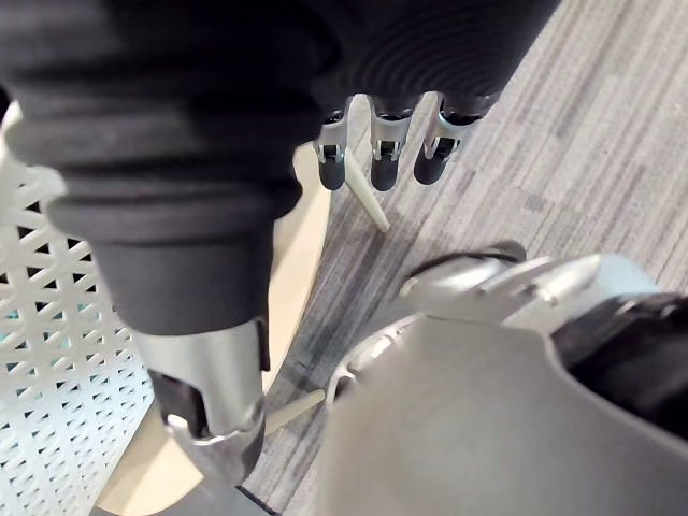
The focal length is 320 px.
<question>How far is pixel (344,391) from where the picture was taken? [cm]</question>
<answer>13.6</answer>
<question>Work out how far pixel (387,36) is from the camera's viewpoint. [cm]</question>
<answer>6.0</answer>
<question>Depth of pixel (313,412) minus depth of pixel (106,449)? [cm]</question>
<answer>42.4</answer>
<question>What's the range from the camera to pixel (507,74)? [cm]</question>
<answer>8.6</answer>
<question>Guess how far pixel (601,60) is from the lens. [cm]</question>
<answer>56.2</answer>
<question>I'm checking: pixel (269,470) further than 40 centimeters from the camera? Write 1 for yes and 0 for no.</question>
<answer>1</answer>
